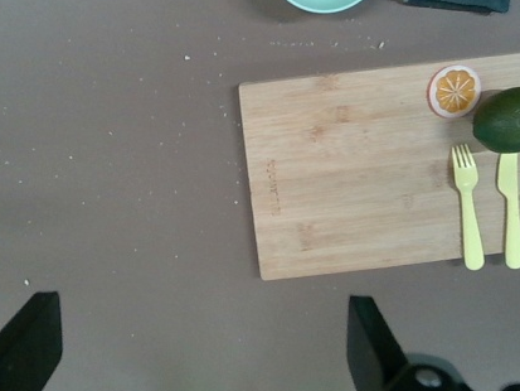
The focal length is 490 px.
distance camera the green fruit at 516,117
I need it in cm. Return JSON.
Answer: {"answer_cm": 48}
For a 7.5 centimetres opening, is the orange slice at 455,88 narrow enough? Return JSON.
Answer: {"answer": true}
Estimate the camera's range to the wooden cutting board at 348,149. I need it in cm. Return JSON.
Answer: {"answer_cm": 54}
